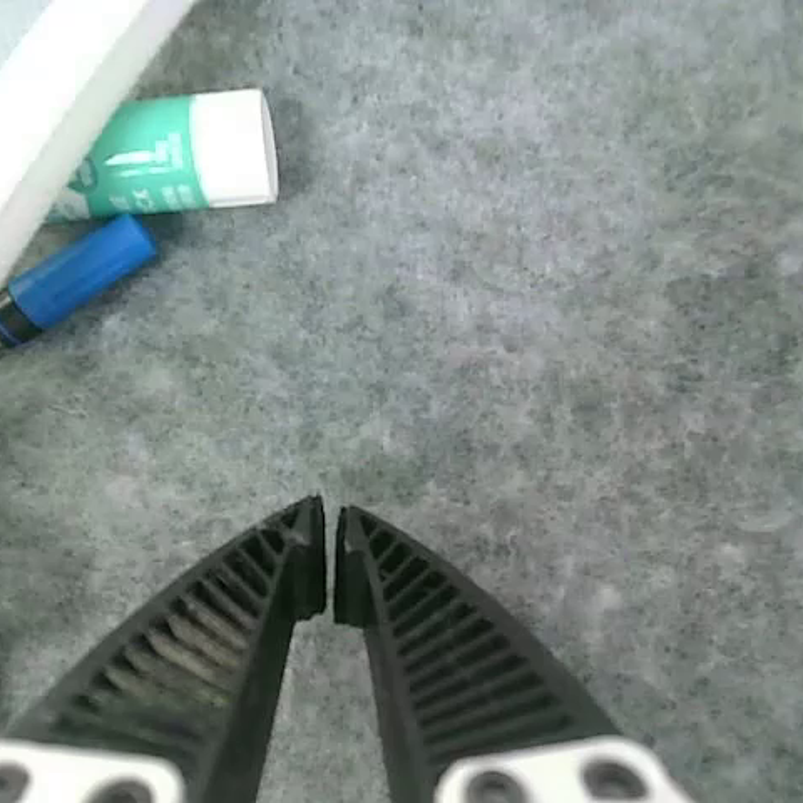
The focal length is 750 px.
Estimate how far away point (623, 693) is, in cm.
14.8
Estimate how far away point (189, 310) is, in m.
0.16
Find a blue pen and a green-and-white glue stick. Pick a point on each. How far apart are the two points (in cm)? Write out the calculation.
Blue pen: pixel (69, 280), depth ≈ 15.4 cm
Green-and-white glue stick: pixel (169, 153), depth ≈ 15.3 cm
Offset across the image ≈ 3.3 cm
Depth offset = 15.4 - 15.3 = 0.1 cm
Straight-line distance = √(offset across the image² + depth offset²) = √(3.3² + 0.1²) = 3.3 cm
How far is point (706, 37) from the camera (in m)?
0.16
